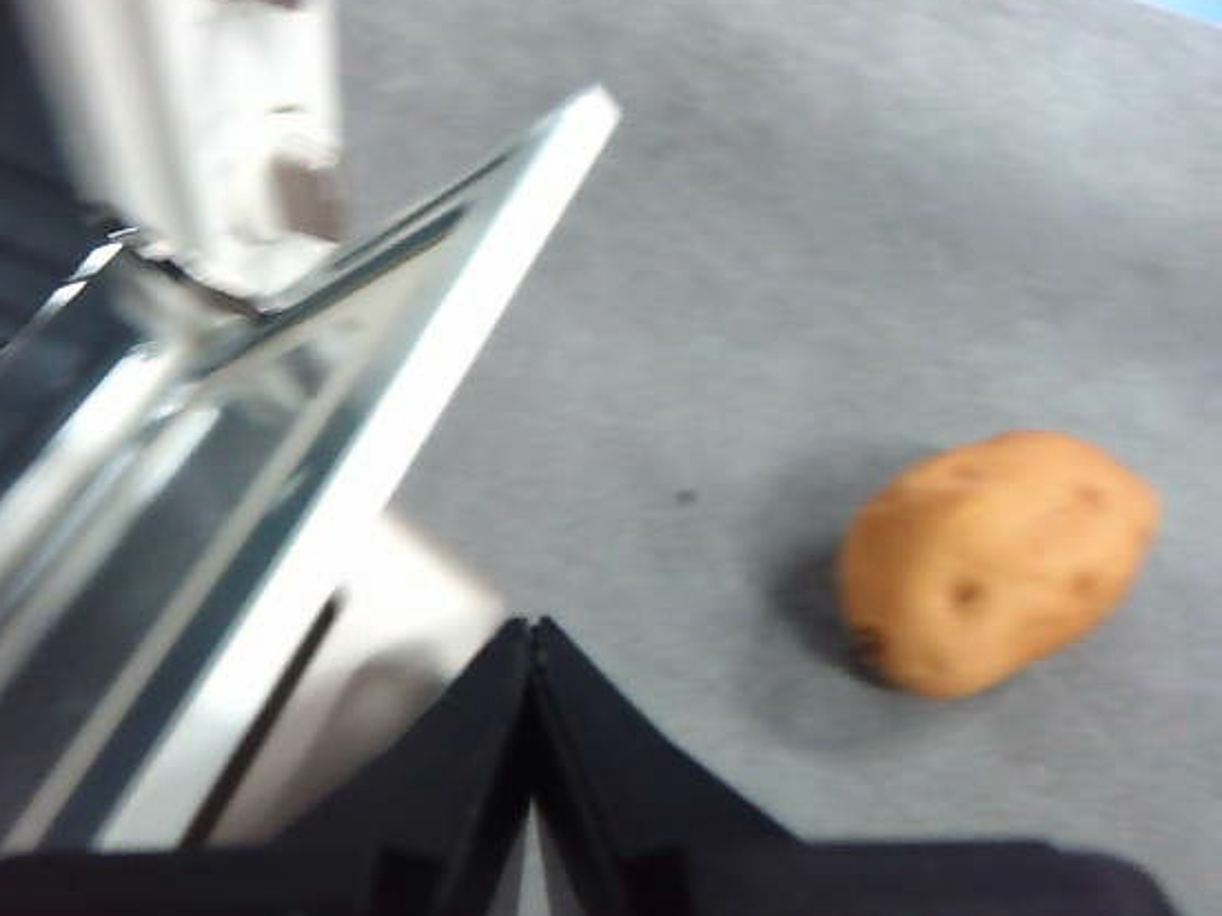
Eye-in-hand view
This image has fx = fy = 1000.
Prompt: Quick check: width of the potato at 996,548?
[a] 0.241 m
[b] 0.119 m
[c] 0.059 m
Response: c

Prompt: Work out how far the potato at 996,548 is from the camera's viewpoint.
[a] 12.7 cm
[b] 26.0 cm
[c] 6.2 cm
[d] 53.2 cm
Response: b

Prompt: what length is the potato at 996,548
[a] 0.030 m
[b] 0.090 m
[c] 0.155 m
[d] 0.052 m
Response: b

